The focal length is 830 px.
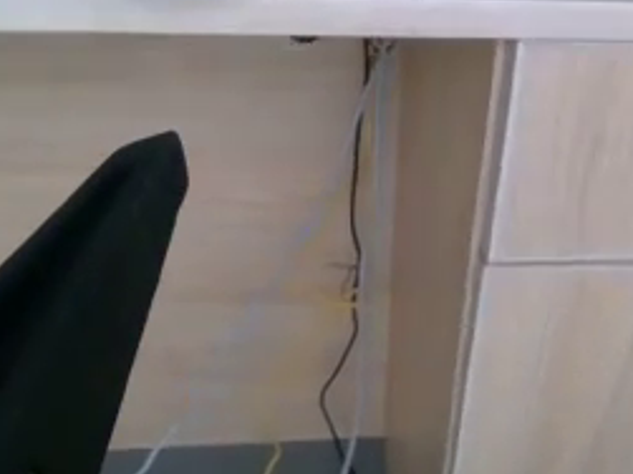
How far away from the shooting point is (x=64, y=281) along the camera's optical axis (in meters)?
0.101

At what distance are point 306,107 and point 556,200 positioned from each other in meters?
0.480

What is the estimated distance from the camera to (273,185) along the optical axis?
0.927 meters

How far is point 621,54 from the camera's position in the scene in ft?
1.140

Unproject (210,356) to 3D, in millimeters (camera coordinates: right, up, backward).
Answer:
(-136, -155, -1118)

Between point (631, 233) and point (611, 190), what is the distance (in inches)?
1.37

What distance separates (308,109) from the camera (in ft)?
2.811

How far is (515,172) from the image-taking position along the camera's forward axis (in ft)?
1.293

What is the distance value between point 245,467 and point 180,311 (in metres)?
0.261

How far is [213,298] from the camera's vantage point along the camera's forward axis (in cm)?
104.8

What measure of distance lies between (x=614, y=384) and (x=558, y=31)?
0.263 metres

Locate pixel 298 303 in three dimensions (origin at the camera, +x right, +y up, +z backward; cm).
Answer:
(-2.1, -8.2, -104.5)

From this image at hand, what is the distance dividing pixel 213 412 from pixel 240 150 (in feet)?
1.479

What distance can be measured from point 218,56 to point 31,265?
748 mm

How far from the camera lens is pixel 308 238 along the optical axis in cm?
97.3

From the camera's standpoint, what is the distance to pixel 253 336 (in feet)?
3.567

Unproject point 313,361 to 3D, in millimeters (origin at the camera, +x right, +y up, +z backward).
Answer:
(-2, -164, -1114)

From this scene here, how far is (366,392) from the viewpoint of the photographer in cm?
112.8
